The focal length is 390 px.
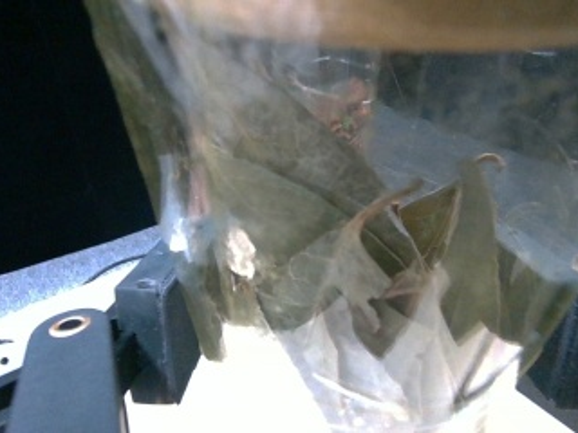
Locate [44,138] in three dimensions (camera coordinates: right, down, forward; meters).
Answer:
(-0.633, -0.204, 1.054)

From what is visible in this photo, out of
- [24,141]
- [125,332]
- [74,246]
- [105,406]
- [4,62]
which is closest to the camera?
[105,406]

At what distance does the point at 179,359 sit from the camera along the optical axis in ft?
0.254

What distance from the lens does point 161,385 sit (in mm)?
76

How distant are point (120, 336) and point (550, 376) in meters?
0.081

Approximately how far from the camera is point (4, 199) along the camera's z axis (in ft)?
3.571

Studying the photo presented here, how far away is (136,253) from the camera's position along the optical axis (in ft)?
4.455

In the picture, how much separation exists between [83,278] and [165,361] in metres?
1.390

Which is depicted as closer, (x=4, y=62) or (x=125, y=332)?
(x=125, y=332)

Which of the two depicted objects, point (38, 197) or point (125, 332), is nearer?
point (125, 332)

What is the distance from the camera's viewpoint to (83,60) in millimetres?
1009

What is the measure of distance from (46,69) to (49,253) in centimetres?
55.6

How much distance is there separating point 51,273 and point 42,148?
454mm

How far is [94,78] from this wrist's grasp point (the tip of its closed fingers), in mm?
1123

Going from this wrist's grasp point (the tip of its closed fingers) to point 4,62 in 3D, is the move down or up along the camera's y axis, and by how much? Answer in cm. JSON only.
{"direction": "up", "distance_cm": 36.2}

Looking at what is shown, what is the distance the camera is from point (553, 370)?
7.1 centimetres

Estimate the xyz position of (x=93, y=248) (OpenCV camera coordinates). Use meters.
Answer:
(-0.666, 0.108, 1.381)

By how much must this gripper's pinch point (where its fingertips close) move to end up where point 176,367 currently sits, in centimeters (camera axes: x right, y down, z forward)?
(-3.7, 2.2, -3.6)

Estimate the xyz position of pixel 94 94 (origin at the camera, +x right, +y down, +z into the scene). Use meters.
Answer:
(-0.507, -0.320, 1.058)

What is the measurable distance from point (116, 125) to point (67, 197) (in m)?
0.257

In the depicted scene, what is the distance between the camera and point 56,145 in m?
1.078

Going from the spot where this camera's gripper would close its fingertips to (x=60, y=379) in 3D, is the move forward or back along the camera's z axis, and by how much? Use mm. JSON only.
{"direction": "back", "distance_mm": 55}

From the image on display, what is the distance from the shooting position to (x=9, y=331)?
16.79 inches

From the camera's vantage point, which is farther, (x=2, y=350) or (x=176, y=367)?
(x=2, y=350)

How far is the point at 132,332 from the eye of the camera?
0.239 ft

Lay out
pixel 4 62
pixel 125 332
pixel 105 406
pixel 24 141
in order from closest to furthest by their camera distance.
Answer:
pixel 105 406, pixel 125 332, pixel 4 62, pixel 24 141

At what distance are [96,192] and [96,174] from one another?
6.0 cm
